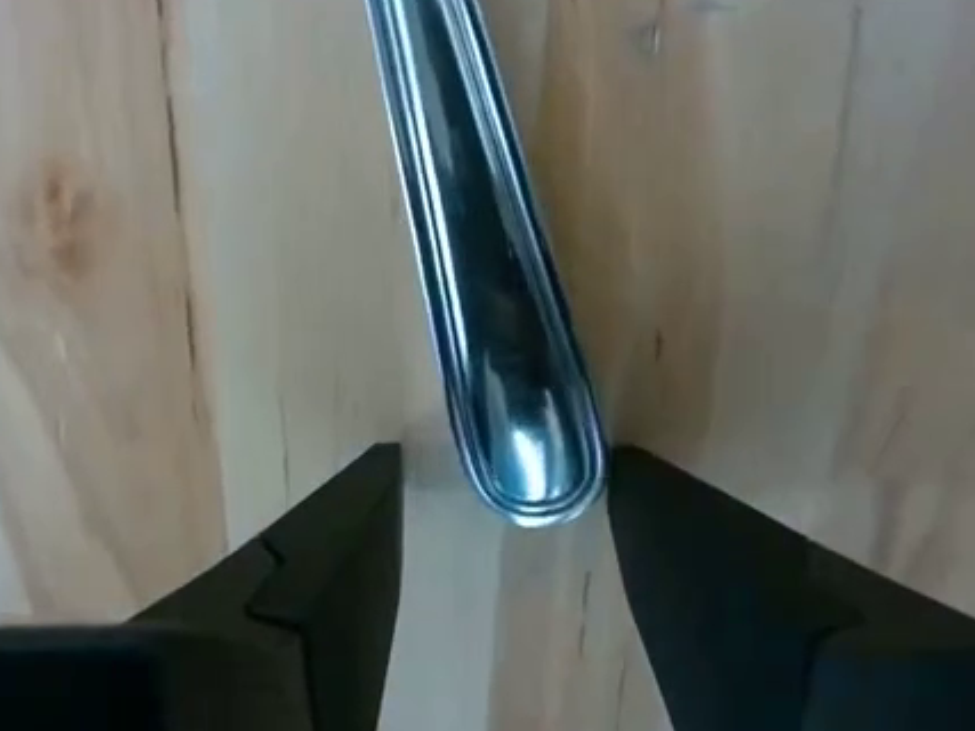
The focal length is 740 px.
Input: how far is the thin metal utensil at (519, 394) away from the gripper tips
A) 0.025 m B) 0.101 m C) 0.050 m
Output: A
